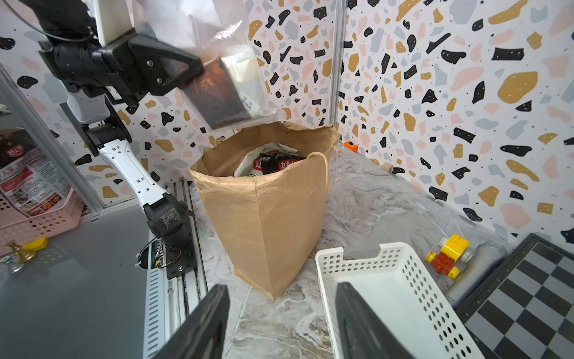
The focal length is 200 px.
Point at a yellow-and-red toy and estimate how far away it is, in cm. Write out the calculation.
Pixel: (455, 244)
Opposite edges: (437, 272), (462, 238)
Size in pixels = sqrt((462 - 437)**2 + (272 - 238)**2) = 42 px
Physical size ~ 9.3 cm
Distance = focal length * physical size / size in pixels = 200 * 9.3 / 42 = 44.3 cm
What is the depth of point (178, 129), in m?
0.724
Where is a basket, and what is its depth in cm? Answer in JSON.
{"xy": [391, 279], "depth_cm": 45.5}
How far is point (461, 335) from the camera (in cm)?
32.0
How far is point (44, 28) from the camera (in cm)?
25.1
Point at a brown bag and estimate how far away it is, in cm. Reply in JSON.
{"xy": [266, 211], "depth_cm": 32.4}
